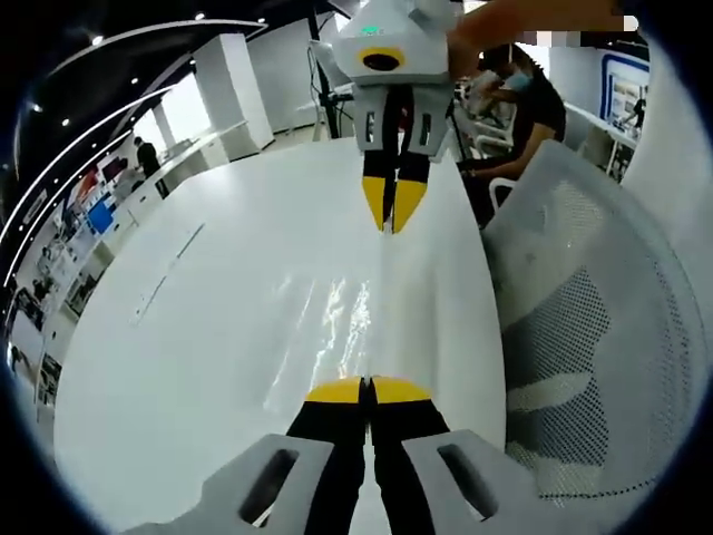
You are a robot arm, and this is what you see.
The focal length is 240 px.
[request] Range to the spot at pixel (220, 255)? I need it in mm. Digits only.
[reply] 371
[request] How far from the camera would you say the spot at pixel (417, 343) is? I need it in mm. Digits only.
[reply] 217
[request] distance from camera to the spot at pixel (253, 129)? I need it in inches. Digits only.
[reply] 127.9
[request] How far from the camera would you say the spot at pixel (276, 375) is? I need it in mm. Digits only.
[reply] 214
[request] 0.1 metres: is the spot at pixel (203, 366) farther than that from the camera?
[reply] yep
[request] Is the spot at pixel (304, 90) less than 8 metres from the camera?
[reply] yep
